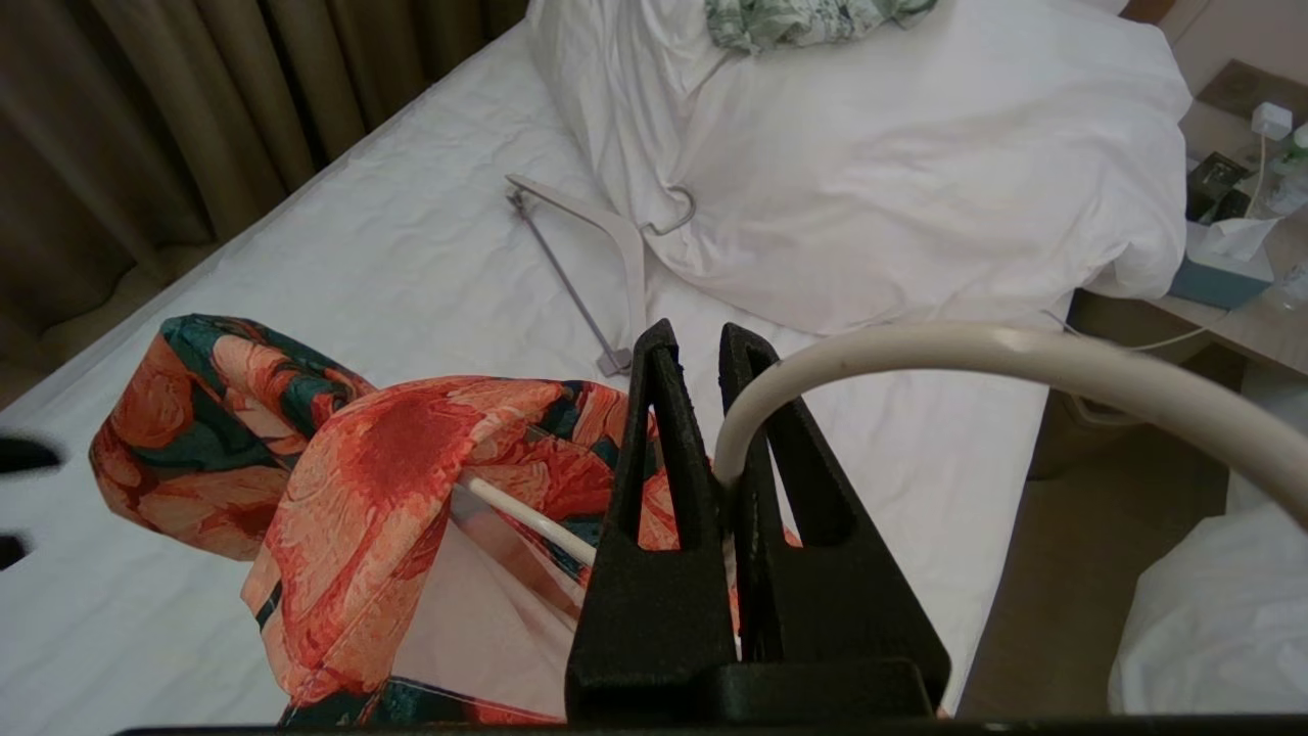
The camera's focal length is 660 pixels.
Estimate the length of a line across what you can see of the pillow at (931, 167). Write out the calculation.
True size: about 93.4 cm
Endpoints: (592, 167), (1184, 167)
Apparent size = 1184 - 592 = 592 px
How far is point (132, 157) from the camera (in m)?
1.432
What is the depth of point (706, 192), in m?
0.984
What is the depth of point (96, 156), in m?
1.381
